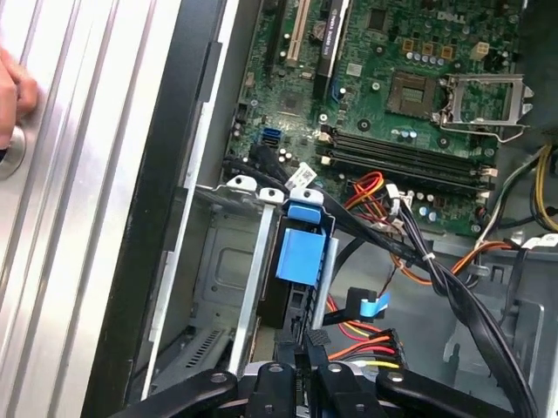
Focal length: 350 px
Between the spot at (174, 127) and the spot at (53, 81), the one lying at greater depth is the spot at (53, 81).
In this image, the depth of the spot at (49, 253) is roughly 34.2 cm.
Comparing how far the spot at (298, 162) and the spot at (182, 178) are from the camera, the farther is the spot at (298, 162).
Between the spot at (340, 277) and the spot at (309, 134), the distance is 13.8 cm.
The distance from the camera to the spot at (309, 134) is 32.2 cm.
